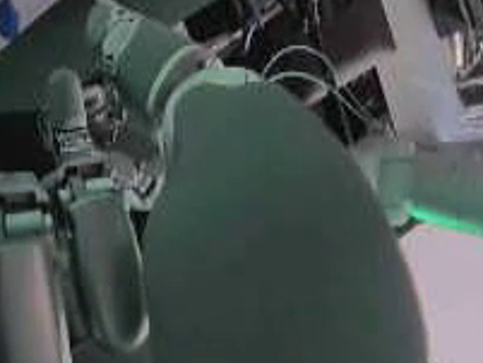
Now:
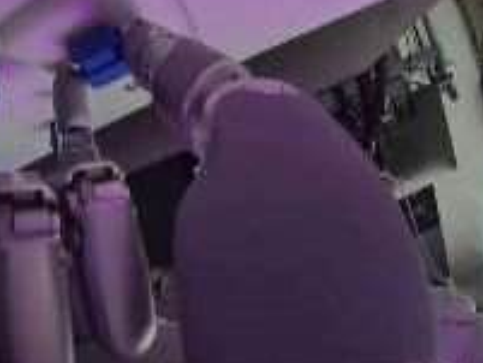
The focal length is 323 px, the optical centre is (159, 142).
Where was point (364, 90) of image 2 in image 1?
out of view
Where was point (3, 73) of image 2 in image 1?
out of view
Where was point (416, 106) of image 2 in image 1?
out of view
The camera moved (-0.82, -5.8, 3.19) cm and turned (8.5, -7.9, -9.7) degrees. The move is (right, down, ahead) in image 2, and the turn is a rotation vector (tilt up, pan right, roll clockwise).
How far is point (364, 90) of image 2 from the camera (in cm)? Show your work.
Match in image 1: out of view, so can't triangulate
Estimated depth ≈ 62.5 cm
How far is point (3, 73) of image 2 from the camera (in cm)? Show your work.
Match in image 1: out of view, so can't triangulate
Estimated depth ≈ 14.3 cm
